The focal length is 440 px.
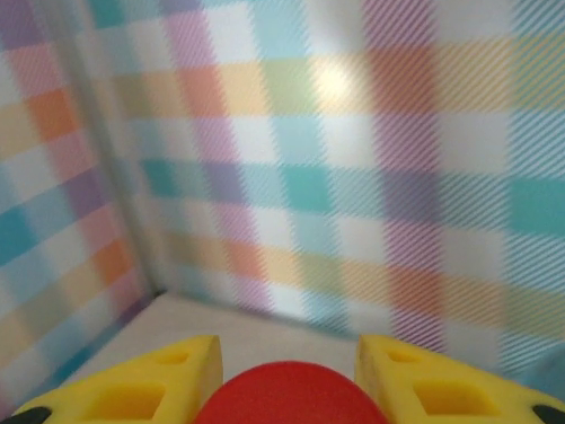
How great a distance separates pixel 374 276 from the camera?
76.8 cm

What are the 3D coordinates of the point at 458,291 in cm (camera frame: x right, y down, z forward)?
(27.6, 12.4, 69.9)

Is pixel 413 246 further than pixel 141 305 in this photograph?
No

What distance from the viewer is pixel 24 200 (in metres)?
0.82

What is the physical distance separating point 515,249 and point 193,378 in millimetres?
644

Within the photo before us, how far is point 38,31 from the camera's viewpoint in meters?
0.81

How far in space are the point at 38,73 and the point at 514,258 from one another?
34.50 inches

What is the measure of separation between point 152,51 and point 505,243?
0.65 meters

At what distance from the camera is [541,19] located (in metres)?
0.47

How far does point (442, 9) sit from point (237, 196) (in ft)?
1.56

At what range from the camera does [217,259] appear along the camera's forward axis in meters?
0.96

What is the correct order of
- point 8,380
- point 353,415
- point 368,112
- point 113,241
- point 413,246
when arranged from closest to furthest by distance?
point 353,415, point 368,112, point 413,246, point 8,380, point 113,241

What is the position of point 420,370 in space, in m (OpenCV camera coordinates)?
(0.023, 0.026, 0.074)

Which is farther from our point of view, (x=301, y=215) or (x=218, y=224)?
(x=218, y=224)

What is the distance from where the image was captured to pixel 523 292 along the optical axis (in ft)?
2.12

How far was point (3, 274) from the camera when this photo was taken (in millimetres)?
808

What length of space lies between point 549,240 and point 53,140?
87.1cm

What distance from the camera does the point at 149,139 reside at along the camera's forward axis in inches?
34.72

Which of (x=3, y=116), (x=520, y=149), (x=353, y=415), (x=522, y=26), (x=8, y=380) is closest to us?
(x=353, y=415)

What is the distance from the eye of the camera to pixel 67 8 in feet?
2.69

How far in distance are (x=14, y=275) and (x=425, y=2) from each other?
0.83m

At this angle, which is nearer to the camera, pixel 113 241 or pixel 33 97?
pixel 33 97

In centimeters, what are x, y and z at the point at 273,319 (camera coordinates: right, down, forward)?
(-1.9, 22.4, 93.4)
